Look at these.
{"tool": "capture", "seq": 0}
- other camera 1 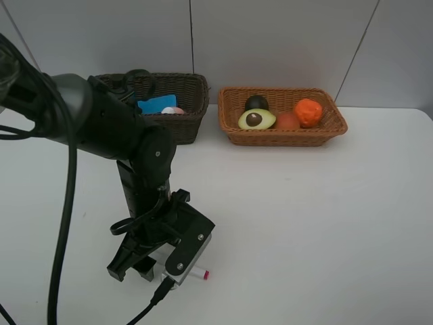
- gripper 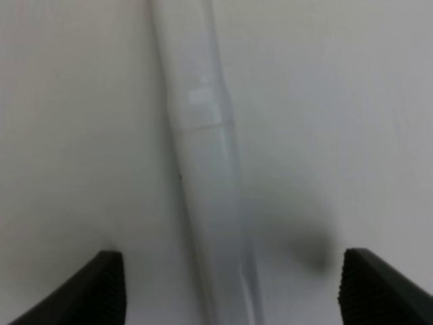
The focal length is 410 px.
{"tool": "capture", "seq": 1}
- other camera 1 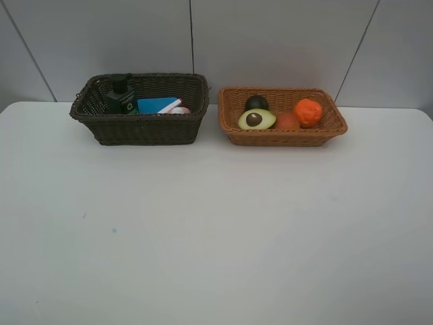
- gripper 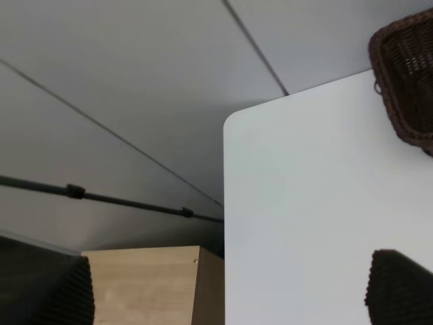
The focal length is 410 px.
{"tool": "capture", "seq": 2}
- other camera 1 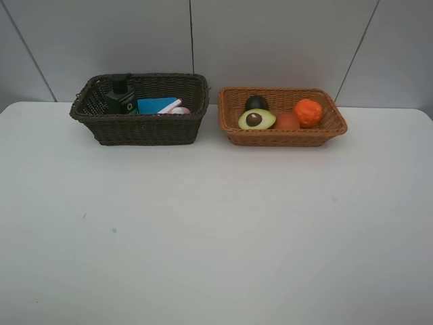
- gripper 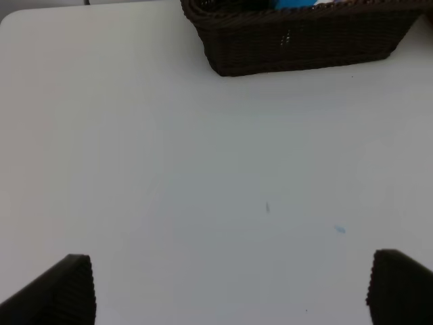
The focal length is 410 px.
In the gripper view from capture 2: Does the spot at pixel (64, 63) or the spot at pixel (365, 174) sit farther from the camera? The spot at pixel (64, 63)
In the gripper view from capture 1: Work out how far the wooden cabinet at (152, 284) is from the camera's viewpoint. Approximately 987 millimetres
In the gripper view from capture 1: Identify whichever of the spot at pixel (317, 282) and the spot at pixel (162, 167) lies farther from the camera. The spot at pixel (162, 167)
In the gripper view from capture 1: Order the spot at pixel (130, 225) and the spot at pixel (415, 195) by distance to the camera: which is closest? The spot at pixel (415, 195)
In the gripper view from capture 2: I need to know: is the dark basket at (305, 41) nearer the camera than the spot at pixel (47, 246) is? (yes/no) No
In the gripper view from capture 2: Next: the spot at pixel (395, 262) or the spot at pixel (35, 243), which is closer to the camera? The spot at pixel (395, 262)
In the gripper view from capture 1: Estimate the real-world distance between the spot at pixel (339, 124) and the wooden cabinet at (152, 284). Approximately 601 millimetres
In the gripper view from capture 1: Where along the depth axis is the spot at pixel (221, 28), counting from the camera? Approximately 557 millimetres
